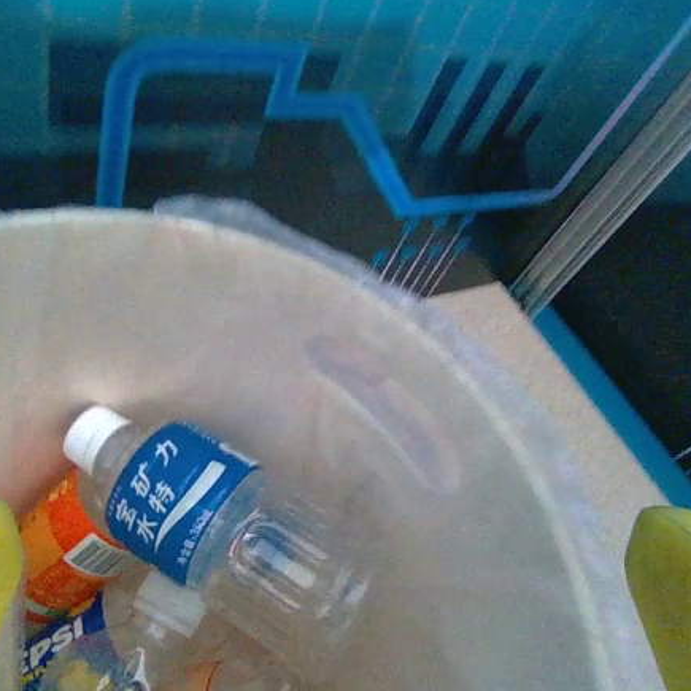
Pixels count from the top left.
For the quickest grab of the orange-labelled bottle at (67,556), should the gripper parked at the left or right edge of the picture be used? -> left
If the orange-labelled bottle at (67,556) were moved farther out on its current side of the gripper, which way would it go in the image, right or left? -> left
